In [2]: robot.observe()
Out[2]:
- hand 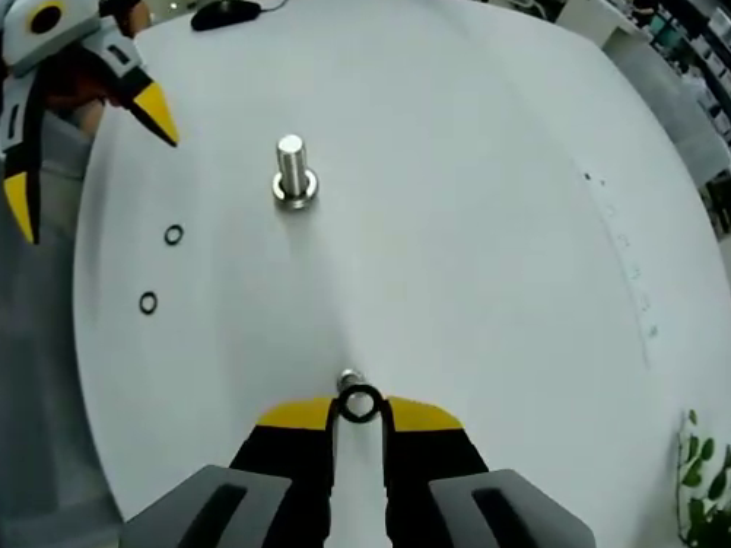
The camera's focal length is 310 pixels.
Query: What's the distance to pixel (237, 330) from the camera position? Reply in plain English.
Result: The z-distance from the camera to pixel (237, 330) is 8.1 inches.
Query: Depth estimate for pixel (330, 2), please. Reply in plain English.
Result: The distance from the camera to pixel (330, 2) comes out to 14.1 inches.
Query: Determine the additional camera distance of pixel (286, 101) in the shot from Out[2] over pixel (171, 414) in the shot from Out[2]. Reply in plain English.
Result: The distance from the camera to pixel (286, 101) in the shot from Out[2] exceeds that to pixel (171, 414) in the shot from Out[2] by 3.7 inches.
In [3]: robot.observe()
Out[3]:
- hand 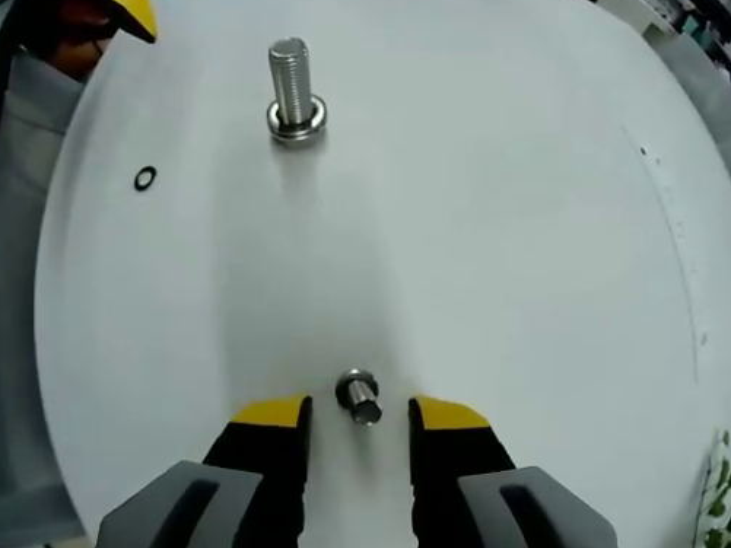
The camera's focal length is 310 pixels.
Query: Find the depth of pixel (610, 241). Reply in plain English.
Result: The camera sees pixel (610, 241) at a depth of 7.1 inches.
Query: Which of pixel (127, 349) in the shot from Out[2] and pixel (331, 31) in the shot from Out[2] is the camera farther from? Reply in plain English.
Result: Between pixel (127, 349) in the shot from Out[2] and pixel (331, 31) in the shot from Out[2], the object deeper in the scene is pixel (331, 31) in the shot from Out[2].
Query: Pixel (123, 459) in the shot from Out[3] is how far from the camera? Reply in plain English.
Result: The range from the camera to pixel (123, 459) in the shot from Out[3] is 4.6 inches.
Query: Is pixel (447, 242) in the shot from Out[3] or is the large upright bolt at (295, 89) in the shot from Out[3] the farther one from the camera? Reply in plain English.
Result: In terms of distance to the camera, between pixel (447, 242) in the shot from Out[3] and the large upright bolt at (295, 89) in the shot from Out[3] the larger belongs to pixel (447, 242) in the shot from Out[3].
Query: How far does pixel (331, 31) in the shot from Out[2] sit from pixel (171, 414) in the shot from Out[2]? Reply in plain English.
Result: Between pixel (171, 414) in the shot from Out[2] and pixel (331, 31) in the shot from Out[2], the distance is 18.6 inches.
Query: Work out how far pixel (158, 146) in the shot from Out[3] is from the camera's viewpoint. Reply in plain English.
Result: Pixel (158, 146) in the shot from Out[3] has a depth from the camera of 6.5 inches.
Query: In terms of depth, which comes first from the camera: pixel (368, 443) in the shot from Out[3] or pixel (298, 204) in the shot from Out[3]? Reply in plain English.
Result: The nearer to the camera, of pixel (368, 443) in the shot from Out[3] and pixel (298, 204) in the shot from Out[3], is pixel (368, 443) in the shot from Out[3].
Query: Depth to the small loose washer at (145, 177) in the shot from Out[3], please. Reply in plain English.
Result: The photo places the small loose washer at (145, 177) in the shot from Out[3] at a depth of 6.3 inches.
